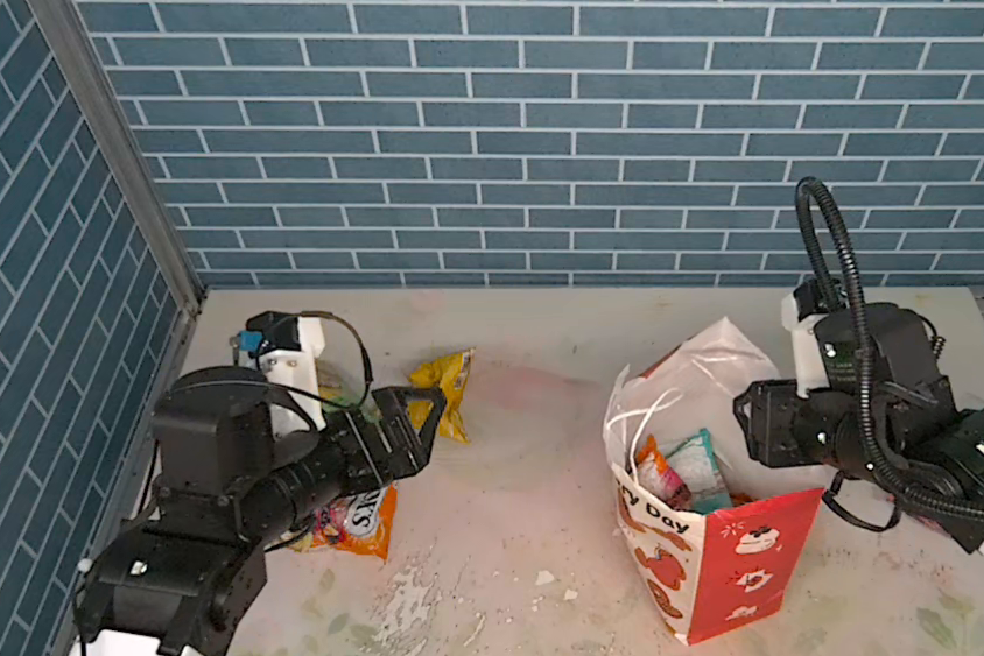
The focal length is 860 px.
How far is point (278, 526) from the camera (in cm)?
57.5
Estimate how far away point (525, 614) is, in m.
0.934
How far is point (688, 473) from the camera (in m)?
0.968
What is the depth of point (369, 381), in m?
0.593
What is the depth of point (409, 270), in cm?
127.7
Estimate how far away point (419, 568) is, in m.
0.969
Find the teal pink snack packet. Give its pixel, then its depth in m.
(691, 473), 0.968 m
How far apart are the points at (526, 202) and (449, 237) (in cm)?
13.1
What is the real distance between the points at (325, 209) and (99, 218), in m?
0.276
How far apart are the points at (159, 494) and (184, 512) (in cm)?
1.8
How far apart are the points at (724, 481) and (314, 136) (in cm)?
66.6
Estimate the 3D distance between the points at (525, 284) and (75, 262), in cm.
58.6
